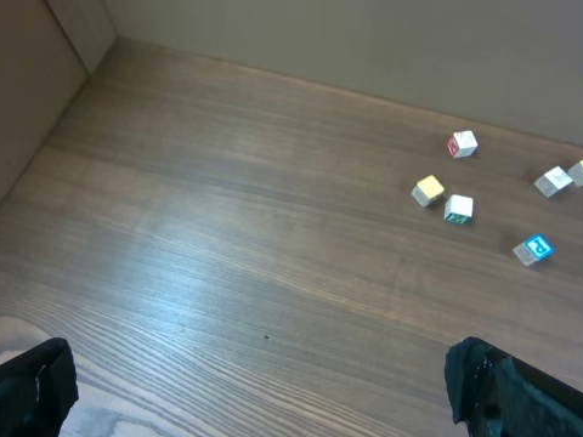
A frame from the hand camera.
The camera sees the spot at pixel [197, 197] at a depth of 24.8 inches.
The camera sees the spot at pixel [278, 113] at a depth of 27.6 inches.
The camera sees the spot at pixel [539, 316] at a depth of 21.9 inches.
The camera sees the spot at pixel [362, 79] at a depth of 27.2 inches.
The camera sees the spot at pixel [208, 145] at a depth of 26.5 inches.
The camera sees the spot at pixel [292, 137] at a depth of 26.7 inches.
